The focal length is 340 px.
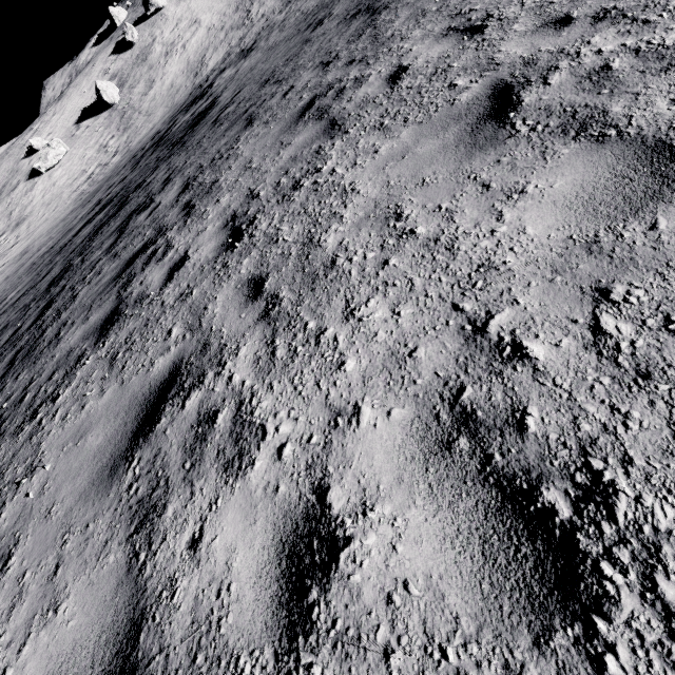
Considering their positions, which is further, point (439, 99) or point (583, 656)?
point (439, 99)

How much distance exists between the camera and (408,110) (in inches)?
155

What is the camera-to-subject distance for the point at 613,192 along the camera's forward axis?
2039 mm

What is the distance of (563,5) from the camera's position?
11.9 ft

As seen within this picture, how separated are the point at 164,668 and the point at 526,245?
3023mm

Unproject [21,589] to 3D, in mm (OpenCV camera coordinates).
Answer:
(-2217, 1766, 2369)

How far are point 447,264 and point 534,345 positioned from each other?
82cm

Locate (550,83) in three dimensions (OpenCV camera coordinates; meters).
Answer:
(1.84, -2.20, 2.92)

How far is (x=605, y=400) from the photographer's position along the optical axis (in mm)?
1474

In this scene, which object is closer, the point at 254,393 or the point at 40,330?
the point at 254,393

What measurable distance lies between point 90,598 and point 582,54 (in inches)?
218

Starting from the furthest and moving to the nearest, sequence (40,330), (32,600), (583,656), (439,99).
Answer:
1. (40,330)
2. (439,99)
3. (32,600)
4. (583,656)

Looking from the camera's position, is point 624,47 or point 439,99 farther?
point 439,99

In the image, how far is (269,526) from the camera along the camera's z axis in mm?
1834

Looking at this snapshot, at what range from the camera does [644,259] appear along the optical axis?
1.73 m

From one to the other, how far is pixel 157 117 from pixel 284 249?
3436cm

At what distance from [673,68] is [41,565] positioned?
225 inches

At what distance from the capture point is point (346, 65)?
21.1 ft

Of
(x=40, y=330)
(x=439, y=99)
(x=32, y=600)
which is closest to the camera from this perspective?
(x=32, y=600)

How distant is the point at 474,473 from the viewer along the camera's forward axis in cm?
154

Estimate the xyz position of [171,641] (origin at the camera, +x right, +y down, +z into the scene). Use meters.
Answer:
(-0.84, 1.54, 1.71)

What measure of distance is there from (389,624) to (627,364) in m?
1.52

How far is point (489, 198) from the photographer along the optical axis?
2.47 meters
